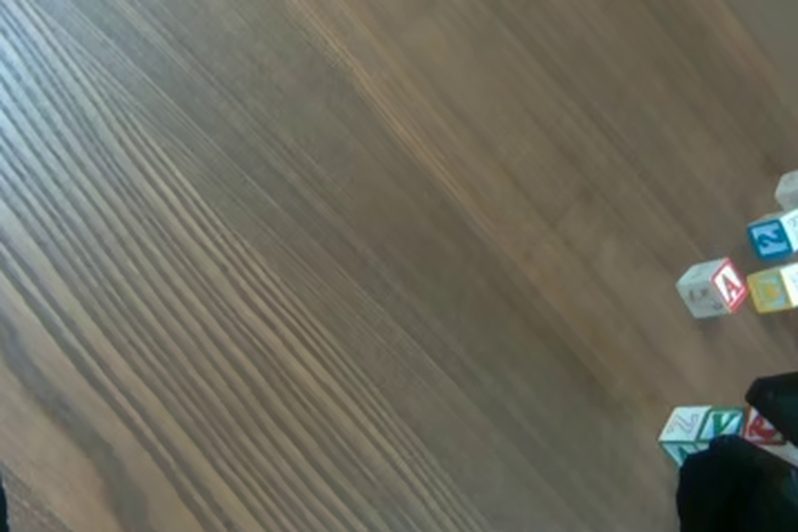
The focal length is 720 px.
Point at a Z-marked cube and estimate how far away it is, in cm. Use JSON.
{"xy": [712, 283], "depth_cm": 49.9}
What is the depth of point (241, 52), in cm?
40.6
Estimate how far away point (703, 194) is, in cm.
56.0
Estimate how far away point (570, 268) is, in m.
0.477
